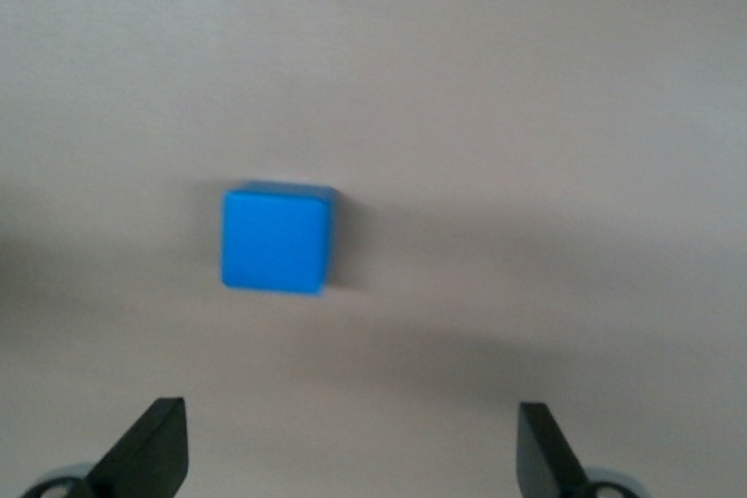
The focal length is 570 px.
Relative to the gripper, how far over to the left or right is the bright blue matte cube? 46 millimetres to the left.
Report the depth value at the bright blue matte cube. 276 millimetres.
